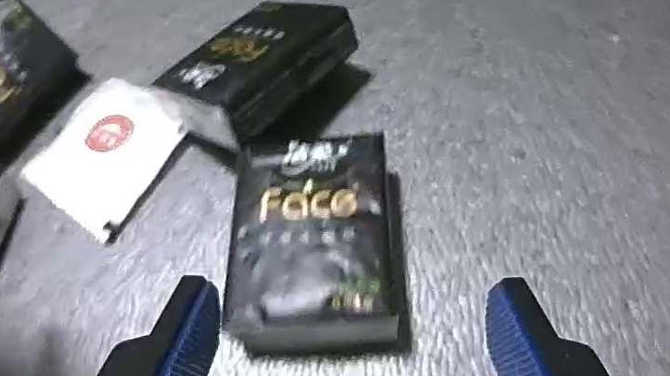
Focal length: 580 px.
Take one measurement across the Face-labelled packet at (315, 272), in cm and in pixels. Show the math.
True size ≈ 5.9 cm
Edge pixels: (312, 140), (317, 354)
Size in the image = √((317 - 312)² + (354 - 140)²) = 214 px
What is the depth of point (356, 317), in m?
0.131
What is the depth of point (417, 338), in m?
0.143
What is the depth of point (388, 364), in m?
0.140
